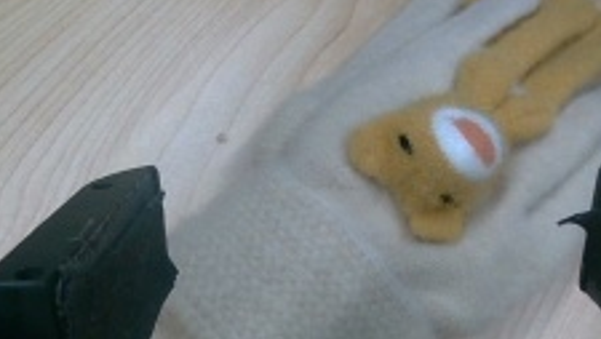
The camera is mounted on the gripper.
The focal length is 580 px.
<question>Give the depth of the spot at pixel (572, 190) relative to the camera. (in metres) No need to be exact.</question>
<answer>It's about 0.18 metres away.</answer>
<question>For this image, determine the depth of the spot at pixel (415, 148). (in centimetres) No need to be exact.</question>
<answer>Looks like 15 centimetres.</answer>
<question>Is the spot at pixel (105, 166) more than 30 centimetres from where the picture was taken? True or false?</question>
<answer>false</answer>
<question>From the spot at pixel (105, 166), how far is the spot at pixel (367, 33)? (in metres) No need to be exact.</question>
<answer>0.11 metres or so.</answer>
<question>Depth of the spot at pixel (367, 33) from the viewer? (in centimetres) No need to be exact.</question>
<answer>Roughly 24 centimetres from the viewpoint.</answer>
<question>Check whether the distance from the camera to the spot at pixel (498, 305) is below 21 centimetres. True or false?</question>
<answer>true</answer>
